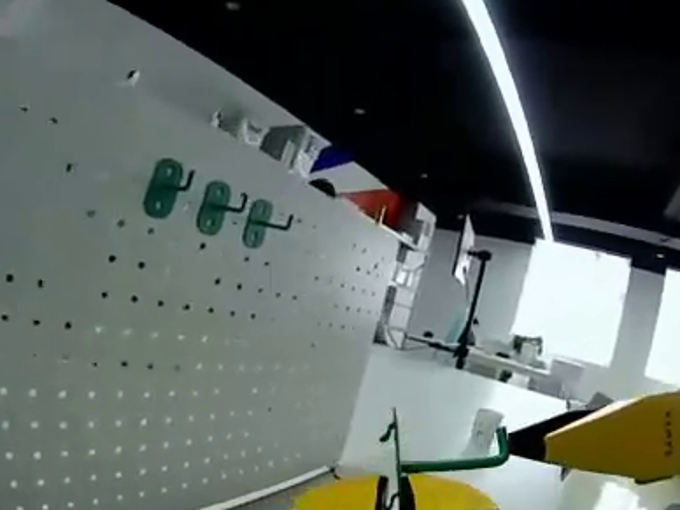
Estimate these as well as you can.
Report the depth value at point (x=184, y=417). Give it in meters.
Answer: Depth: 0.294 meters.
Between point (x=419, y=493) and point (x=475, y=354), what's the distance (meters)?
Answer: ~3.696 meters
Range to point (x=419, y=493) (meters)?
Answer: I'd say 0.078 meters.
